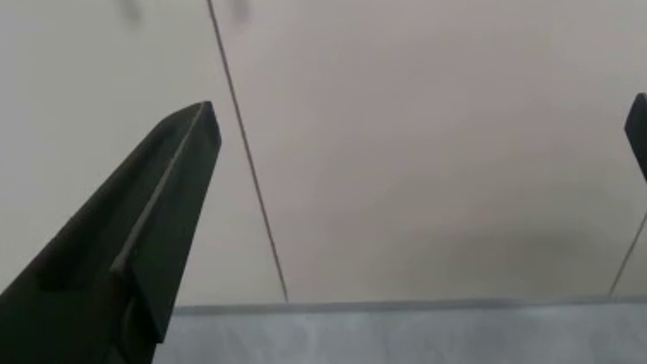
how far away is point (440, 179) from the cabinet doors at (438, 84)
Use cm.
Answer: 11.5 cm.
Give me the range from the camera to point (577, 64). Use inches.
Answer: 16.3 in.
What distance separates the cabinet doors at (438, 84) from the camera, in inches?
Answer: 17.2 in.
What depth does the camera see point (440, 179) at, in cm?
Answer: 52.1 cm.
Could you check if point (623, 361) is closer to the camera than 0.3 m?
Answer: No.
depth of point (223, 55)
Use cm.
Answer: 42.7 cm.
